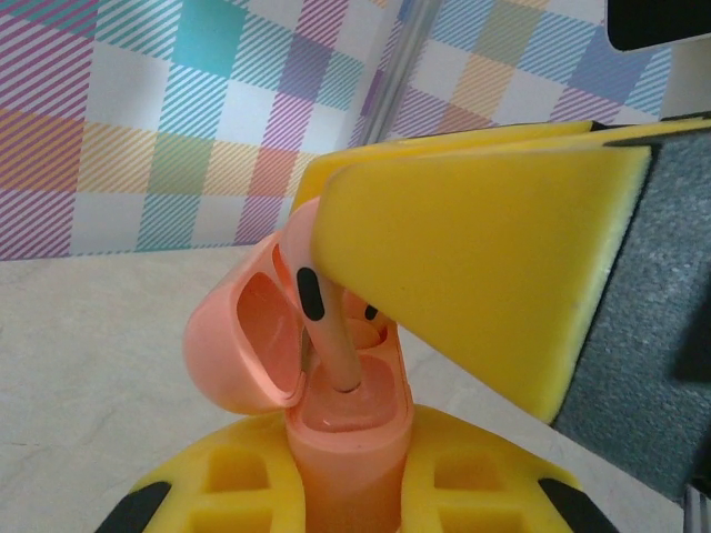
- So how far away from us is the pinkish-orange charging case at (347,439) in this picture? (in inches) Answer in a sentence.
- Relative to the camera, the pinkish-orange charging case at (347,439) sits at a depth of 2.6in.
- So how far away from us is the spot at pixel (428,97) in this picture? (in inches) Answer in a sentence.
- Relative to the camera, the spot at pixel (428,97) sits at a depth of 32.0in.
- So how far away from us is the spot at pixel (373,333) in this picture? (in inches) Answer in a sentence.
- Relative to the camera, the spot at pixel (373,333) sits at a depth of 3.7in.
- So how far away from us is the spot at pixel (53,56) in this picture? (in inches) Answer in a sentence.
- Relative to the camera, the spot at pixel (53,56) sits at a depth of 17.4in.
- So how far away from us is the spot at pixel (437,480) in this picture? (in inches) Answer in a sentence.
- Relative to the camera, the spot at pixel (437,480) sits at a depth of 2.6in.
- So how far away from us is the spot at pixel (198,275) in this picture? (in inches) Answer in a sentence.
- Relative to the camera, the spot at pixel (198,275) sits at a depth of 24.1in.
